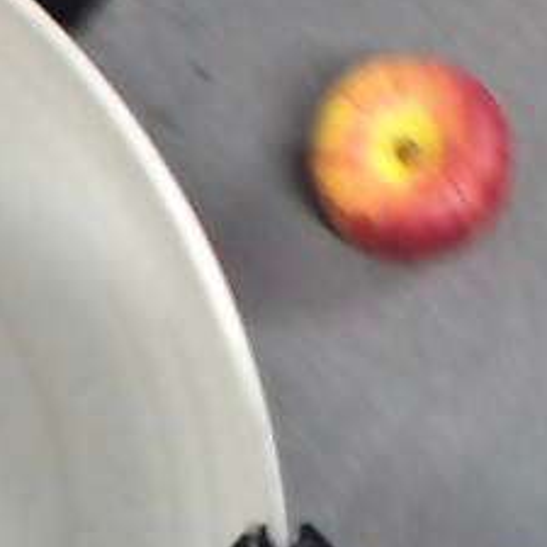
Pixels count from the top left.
Q: Give the depth of the apple relative to the camera.
A: roughly 41.3 centimeters
Q: I'm curious how wide the apple is.
A: roughly 7.6 centimeters
